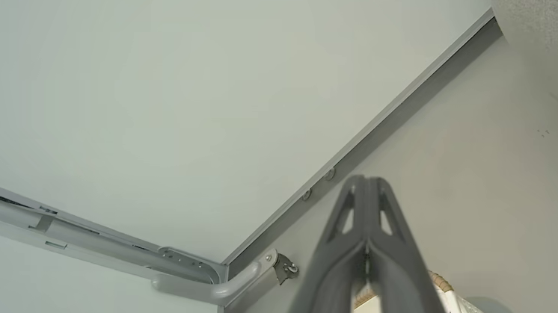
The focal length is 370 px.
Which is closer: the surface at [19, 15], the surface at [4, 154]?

Of the two, the surface at [19, 15] and the surface at [4, 154], the one nearest the camera is the surface at [19, 15].

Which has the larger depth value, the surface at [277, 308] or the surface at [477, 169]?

Seen from the camera, of the surface at [277, 308] and the surface at [477, 169] the further one is the surface at [277, 308].

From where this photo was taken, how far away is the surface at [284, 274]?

The depth of the surface at [284, 274] is 837 mm.

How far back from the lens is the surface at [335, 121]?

The surface at [335, 121] appears at a camera distance of 773 mm.

